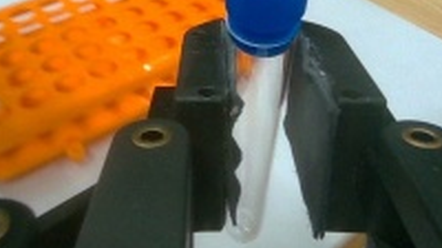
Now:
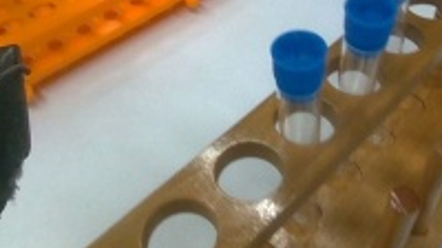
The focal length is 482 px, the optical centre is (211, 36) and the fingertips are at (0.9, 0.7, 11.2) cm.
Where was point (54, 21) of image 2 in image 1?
[113, 82]
